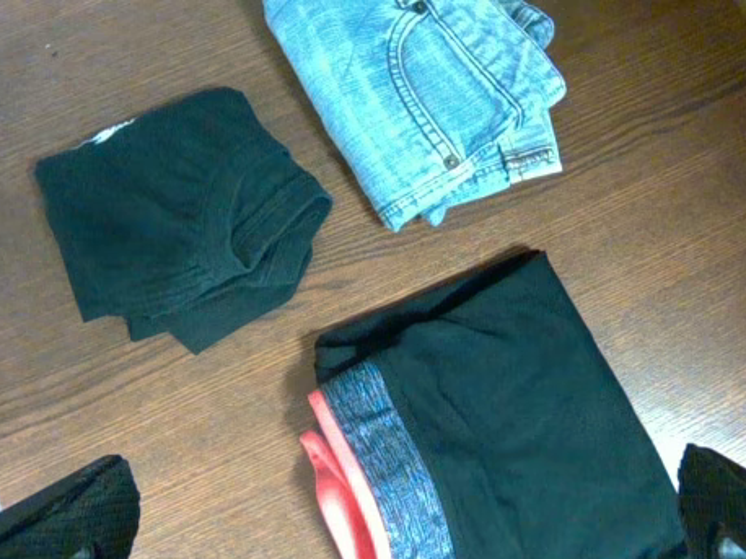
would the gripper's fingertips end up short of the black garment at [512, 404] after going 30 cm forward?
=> no
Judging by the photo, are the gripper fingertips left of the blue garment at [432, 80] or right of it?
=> left
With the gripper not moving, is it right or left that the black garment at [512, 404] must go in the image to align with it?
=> left
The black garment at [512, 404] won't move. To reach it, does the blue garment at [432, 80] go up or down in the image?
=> down
